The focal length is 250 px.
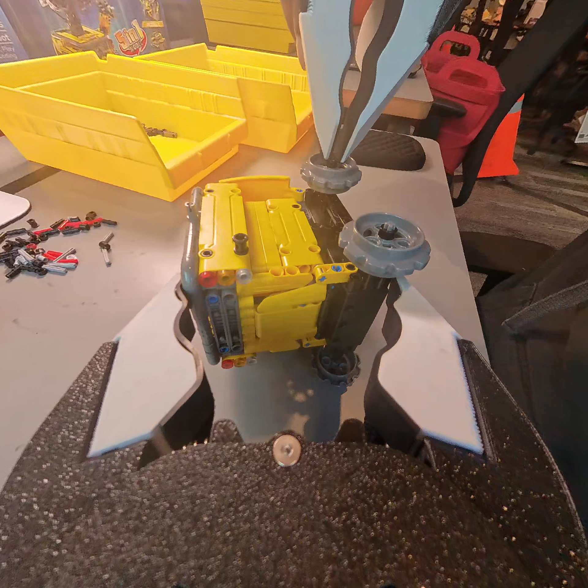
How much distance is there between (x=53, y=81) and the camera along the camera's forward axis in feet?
1.256

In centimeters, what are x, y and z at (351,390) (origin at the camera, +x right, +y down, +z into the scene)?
(4.5, 7.6, 19.4)

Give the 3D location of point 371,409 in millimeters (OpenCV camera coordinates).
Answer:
(24, 36, 77)

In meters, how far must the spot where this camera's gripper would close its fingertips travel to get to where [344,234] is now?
0.048

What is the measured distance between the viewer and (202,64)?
54.3 cm

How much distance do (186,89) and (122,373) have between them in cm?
50.8

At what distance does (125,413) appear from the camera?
2.46 inches

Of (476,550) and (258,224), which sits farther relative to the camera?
(258,224)

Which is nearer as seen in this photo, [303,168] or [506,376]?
[303,168]

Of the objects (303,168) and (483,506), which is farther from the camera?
(303,168)

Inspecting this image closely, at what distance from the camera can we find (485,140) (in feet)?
2.629

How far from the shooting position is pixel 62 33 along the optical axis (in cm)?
40.6

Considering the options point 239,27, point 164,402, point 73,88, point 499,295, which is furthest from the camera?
point 239,27

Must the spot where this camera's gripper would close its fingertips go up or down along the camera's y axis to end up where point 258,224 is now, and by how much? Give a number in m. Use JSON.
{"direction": "up", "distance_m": 0.028}

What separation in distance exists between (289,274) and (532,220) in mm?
2297

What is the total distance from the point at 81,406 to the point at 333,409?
158 mm

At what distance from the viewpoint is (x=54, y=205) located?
31.7cm

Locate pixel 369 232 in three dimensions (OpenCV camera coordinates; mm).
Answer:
(35, -28, 113)

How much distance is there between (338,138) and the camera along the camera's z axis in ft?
0.482

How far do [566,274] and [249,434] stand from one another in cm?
26.1

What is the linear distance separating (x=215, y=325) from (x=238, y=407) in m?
0.082

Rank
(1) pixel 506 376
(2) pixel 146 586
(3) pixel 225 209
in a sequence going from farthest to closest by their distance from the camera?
(1) pixel 506 376
(3) pixel 225 209
(2) pixel 146 586

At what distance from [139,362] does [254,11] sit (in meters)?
1.042

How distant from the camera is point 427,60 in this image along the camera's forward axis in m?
0.947

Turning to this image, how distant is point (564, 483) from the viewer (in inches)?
5.26

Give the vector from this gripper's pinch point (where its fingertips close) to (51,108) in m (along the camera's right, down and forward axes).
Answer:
(-0.275, -0.196, 0.127)

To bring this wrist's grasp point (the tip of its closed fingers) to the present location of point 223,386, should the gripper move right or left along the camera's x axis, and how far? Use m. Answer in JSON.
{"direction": "left", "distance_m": 0.054}
